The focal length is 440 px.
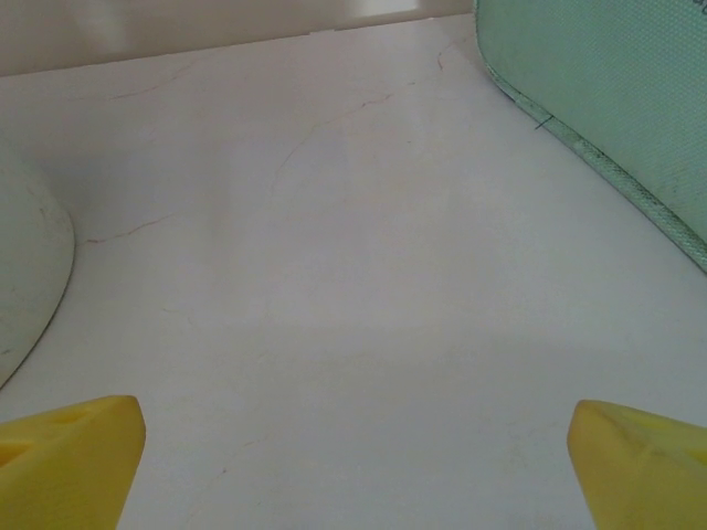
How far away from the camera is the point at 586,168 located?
0.725 feet

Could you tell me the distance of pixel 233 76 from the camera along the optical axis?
0.347m

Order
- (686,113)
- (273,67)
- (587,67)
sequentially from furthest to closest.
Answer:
(273,67) > (587,67) > (686,113)

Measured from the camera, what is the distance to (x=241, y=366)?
7.12 inches

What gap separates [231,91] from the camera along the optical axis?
332 mm

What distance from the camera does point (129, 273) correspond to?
22.5cm

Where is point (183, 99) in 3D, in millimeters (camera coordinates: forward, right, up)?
(336, -130, 129)

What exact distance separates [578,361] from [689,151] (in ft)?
0.291

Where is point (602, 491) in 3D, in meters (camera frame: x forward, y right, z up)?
(0.084, 0.049, -0.044)

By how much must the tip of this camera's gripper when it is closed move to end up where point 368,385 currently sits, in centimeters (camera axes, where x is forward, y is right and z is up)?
(7.2, 0.5, -1.3)

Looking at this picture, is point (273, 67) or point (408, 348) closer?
point (408, 348)

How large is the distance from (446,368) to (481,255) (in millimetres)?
58

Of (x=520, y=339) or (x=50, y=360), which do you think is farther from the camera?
(x=50, y=360)

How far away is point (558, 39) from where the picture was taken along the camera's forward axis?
0.668ft

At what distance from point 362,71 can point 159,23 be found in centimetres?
23.1

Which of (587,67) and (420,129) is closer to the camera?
(587,67)

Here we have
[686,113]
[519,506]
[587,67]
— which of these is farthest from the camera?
[587,67]

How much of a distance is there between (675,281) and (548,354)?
0.064 meters

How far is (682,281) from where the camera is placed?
6.79 inches

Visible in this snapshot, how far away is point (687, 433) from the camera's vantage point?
0.247ft

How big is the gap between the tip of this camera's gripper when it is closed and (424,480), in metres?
0.066

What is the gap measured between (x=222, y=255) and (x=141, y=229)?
6.0 cm

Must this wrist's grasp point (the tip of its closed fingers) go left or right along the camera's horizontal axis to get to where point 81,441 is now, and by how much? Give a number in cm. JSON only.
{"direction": "left", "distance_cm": 4.8}

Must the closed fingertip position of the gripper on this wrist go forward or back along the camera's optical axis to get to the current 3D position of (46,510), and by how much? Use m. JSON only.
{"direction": "back", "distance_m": 0.028}

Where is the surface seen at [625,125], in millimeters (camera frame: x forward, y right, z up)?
(184, 118, 60)

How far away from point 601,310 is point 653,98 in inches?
3.32

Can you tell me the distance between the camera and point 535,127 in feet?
0.813
